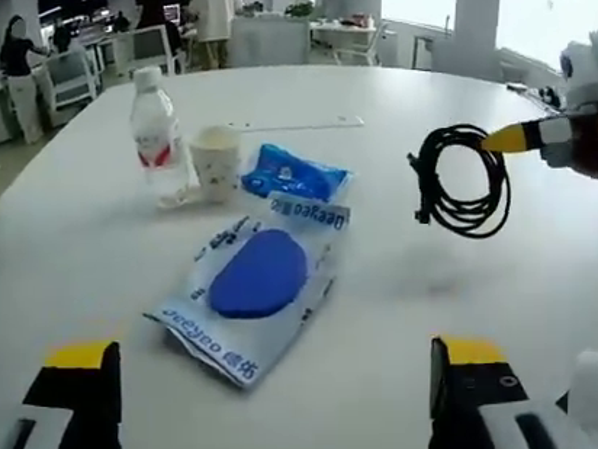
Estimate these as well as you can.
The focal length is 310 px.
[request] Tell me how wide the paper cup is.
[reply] I'd put it at 54 millimeters.
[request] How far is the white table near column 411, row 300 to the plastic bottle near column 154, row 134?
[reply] About 319 millimeters, straight-line.
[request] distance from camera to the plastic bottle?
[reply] It's 317 millimeters away.
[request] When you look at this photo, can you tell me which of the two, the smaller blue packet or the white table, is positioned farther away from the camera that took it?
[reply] Looks like the smaller blue packet.
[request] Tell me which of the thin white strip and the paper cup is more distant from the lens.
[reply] The thin white strip is more distant.
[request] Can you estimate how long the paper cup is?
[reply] close to 94 millimeters
